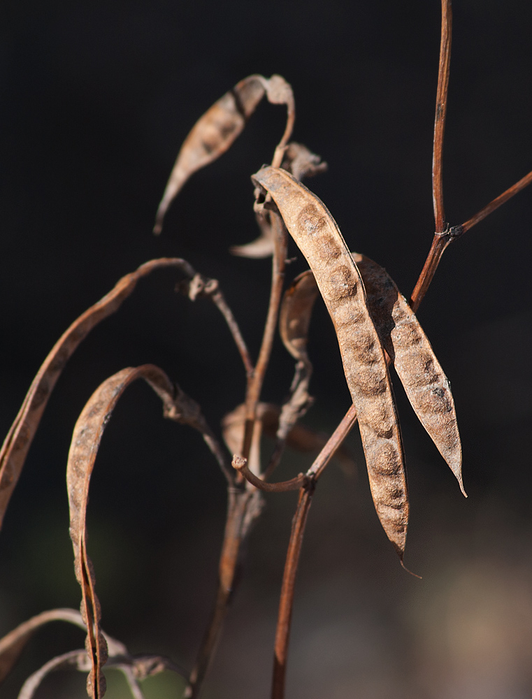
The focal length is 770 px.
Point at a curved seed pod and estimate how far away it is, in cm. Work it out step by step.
Position in the image: (349, 340)
Edge pixels: (282, 170), (403, 553)
Span in the image = √((403 − 282)² + (553 − 170)²) = 402 px
Real span ≈ 7.6 cm
Depth = focal length × real span / span in the image = 770 × 7.6 / 402 = 14.6 cm
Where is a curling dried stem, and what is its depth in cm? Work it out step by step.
Position in the image: (263, 484)
Edge pixels: (233, 467), (302, 486)
Span in the image = √((302 − 233)² + (486 − 467)²) = 72 px
Real span ≈ 1.4 cm
Depth = focal length × real span / span in the image = 770 × 1.4 / 72 = 15.0 cm
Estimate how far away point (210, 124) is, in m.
0.210
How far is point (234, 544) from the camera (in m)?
0.191
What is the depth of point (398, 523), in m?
0.149
